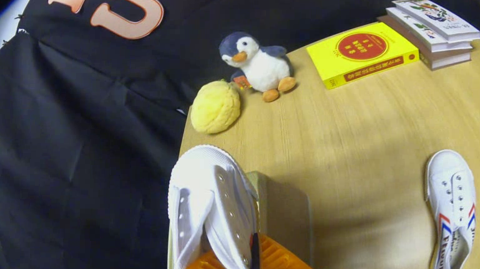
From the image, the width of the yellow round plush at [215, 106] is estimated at 136 mm.
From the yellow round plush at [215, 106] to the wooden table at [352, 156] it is 361 mm.
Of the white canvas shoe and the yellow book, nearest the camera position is the white canvas shoe.
